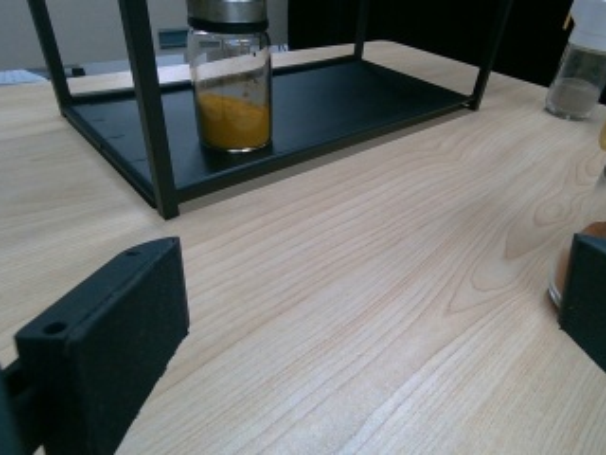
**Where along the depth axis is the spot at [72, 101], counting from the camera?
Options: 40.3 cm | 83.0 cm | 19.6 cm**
40.3 cm

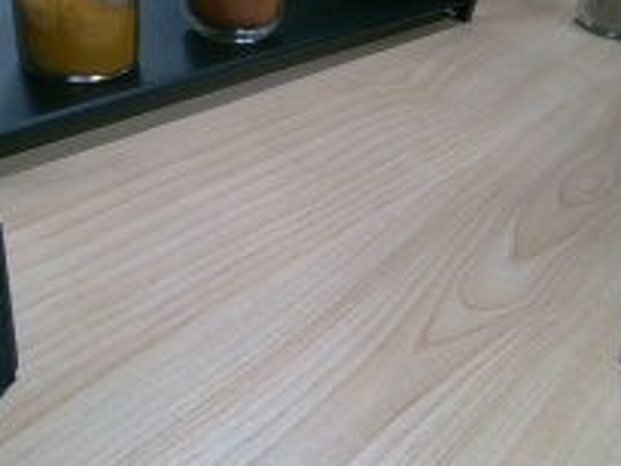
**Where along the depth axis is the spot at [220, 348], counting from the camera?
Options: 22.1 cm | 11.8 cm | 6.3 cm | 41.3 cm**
22.1 cm

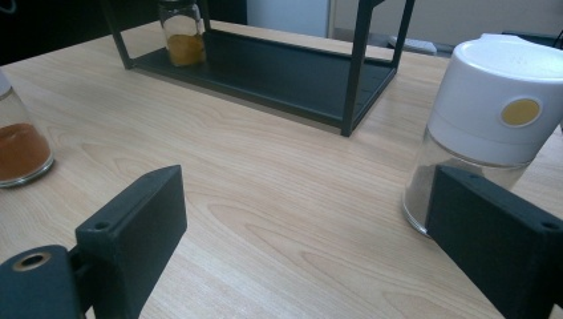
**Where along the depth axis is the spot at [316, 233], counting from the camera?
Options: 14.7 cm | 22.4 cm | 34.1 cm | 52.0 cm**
22.4 cm

